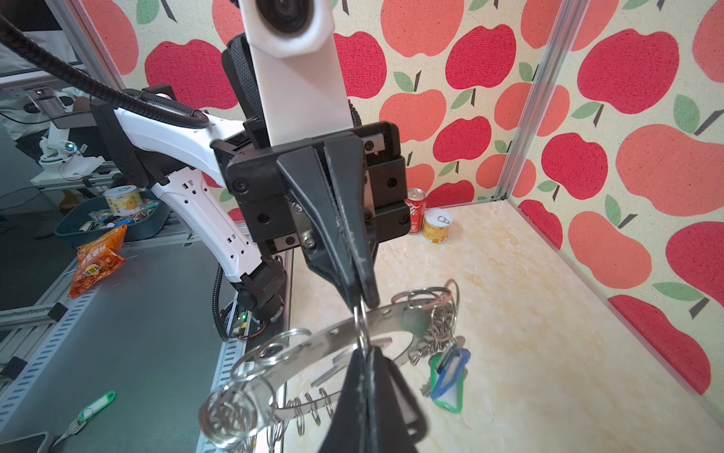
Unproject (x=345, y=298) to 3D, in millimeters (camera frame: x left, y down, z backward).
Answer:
(7, 27, -90)

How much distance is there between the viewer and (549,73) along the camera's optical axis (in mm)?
664

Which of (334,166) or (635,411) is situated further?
(635,411)

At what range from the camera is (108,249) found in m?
0.618

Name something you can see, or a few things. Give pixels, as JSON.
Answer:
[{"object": "blue tag", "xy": [453, 368]}, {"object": "green tag", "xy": [440, 400]}]

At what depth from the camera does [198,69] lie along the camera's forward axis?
549 mm

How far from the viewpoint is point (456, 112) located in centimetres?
70.9

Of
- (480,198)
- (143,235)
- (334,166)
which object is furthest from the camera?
(480,198)

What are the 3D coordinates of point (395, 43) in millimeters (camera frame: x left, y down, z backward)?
(-67, -370, -580)

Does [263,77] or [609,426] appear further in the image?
[609,426]

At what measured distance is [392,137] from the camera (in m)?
0.159

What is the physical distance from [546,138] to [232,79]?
81.4 centimetres

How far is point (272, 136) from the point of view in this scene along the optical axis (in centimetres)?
14.6

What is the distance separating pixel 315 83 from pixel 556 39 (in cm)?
77.9

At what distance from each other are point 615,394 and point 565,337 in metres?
0.101

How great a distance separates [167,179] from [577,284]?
0.863 m

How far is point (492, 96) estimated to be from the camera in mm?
701

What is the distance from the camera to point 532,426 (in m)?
0.415
